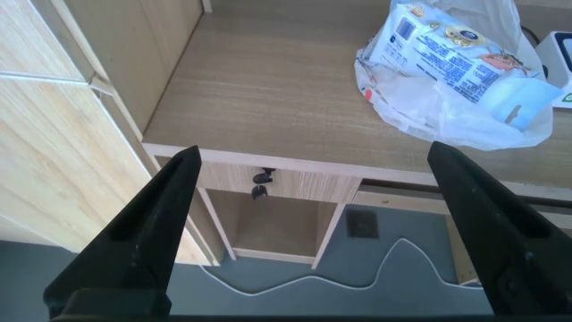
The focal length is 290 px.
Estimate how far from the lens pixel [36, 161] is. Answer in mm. about 442 mm
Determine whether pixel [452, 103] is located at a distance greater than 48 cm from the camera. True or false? false
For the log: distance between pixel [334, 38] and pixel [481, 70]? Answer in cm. about 26.1 cm
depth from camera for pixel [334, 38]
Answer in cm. about 53.9 cm
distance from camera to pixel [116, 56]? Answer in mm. about 327 mm
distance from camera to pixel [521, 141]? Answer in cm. about 36.0 cm
